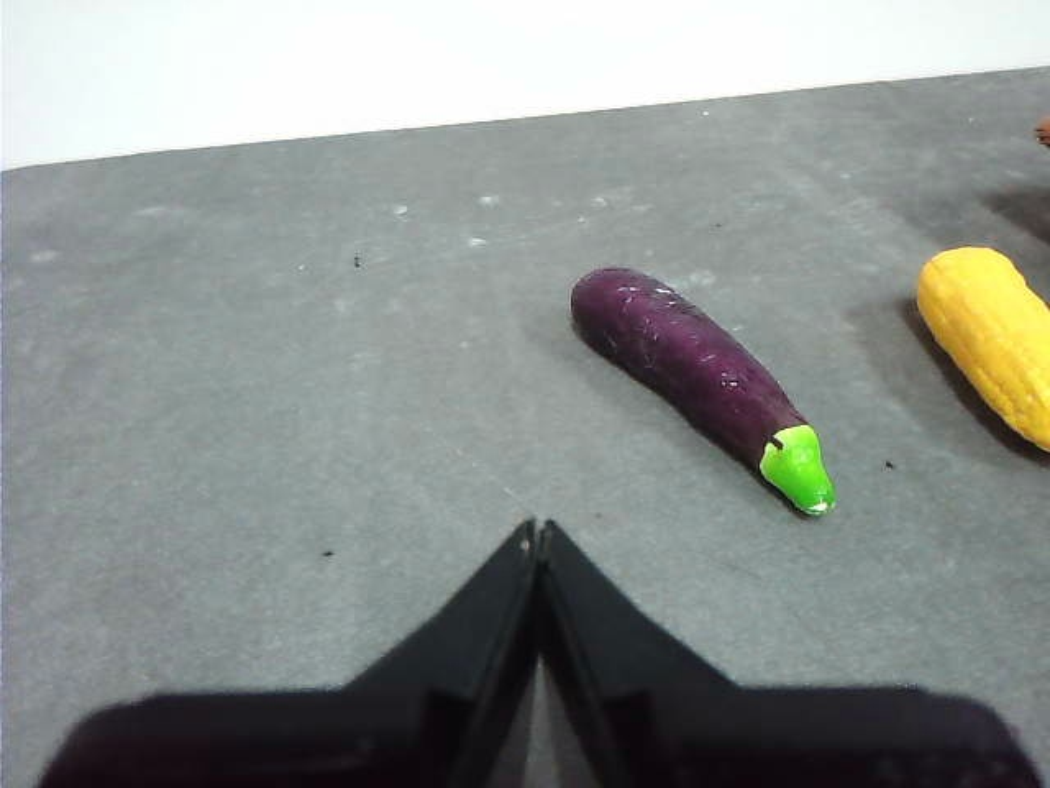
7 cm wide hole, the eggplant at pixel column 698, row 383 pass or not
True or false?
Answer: true
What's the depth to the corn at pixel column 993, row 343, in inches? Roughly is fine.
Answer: 12 in.
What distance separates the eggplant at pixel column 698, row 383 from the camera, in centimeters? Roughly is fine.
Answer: 31 cm from the camera.
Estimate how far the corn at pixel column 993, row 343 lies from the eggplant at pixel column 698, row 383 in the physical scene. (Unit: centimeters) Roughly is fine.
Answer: Approximately 12 cm.
